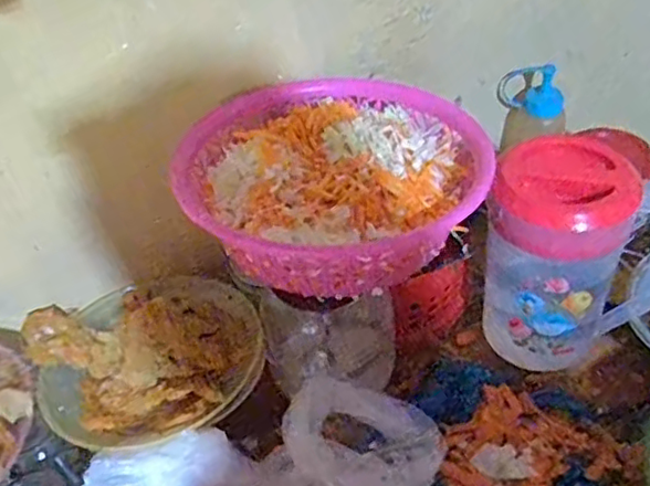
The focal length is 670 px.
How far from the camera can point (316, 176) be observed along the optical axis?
547mm

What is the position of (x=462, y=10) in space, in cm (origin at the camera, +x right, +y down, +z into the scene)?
(14.9, -25.1, 72.6)

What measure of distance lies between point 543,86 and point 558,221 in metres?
0.27

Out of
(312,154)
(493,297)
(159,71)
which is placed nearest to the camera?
(312,154)

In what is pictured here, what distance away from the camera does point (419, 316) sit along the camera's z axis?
2.396ft

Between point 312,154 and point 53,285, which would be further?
point 53,285

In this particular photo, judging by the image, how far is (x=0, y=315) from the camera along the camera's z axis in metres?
0.73

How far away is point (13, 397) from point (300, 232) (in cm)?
29.0

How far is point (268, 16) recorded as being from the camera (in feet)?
2.07

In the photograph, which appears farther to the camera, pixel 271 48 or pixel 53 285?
pixel 53 285

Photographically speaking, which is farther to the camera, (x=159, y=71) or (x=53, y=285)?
(x=53, y=285)

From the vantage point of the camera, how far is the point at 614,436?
64.1cm

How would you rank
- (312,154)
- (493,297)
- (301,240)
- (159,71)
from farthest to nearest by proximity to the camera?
(493,297)
(159,71)
(312,154)
(301,240)

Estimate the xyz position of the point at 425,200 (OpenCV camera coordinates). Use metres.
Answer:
(0.081, -0.034, 0.543)

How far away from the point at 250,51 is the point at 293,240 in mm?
239

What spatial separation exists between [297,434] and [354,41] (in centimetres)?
38.6

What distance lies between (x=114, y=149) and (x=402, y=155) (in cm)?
27.7

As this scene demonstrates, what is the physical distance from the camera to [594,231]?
0.58 meters

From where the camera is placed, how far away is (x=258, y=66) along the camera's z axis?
661 millimetres

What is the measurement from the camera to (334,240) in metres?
0.50

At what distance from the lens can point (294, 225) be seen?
1.680ft

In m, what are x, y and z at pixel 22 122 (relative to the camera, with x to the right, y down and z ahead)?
(-0.269, -0.108, 0.598)

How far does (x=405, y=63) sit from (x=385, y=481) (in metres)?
0.42
